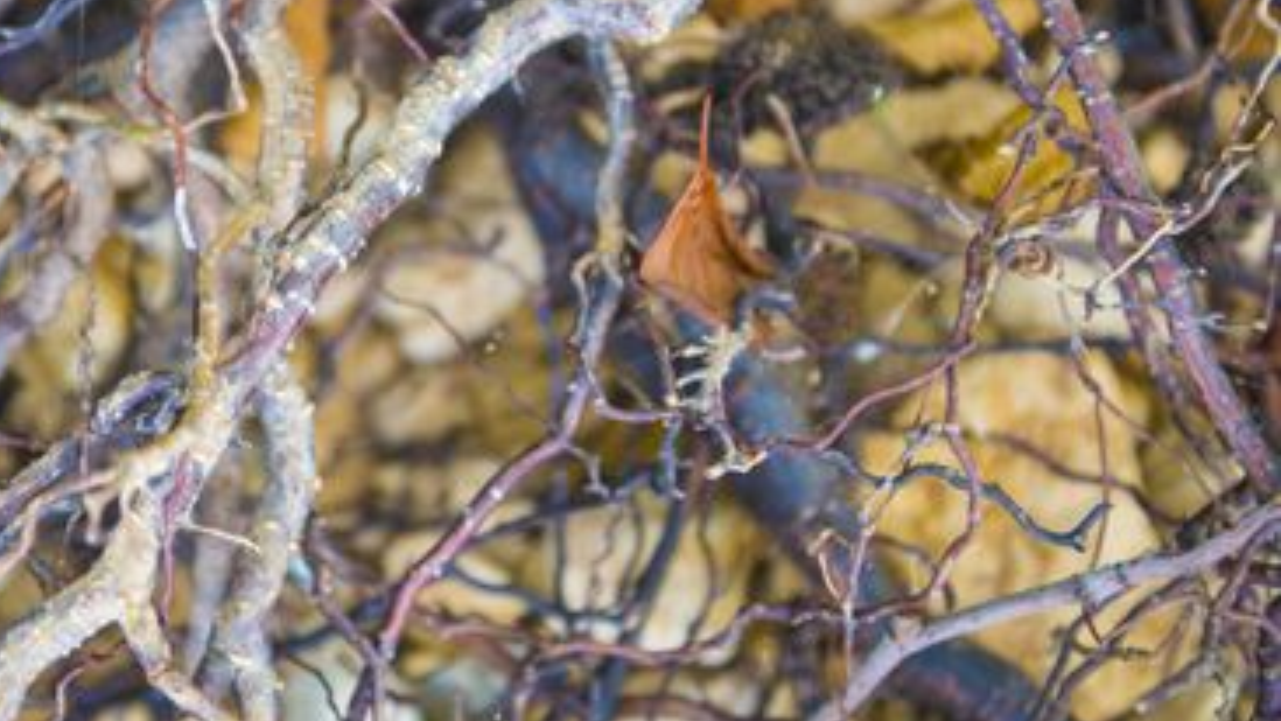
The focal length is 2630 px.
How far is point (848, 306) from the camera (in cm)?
47.3
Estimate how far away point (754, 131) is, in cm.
47.8
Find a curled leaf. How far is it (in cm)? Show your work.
Position in the image: (701, 250)
Opposite edges: (705, 106), (712, 323)
Apparent size = sqrt((712 - 705)^2 + (323 - 106)^2) = 217 px
Actual size ≈ 3.6 cm
Depth = focal length * actual size / apparent size = 2630 * 3.6 / 217 = 43.6 cm
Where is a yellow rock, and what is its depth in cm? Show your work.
Position in the image: (456, 257)
Opposite edges: (418, 362), (495, 138)
Apparent size = sqrt((495 - 418)^2 + (362 - 138)^2) = 237 px
Actual size ≈ 4.4 cm
Depth = focal length * actual size / apparent size = 2630 * 4.4 / 237 = 48.8 cm
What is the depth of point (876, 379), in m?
0.471
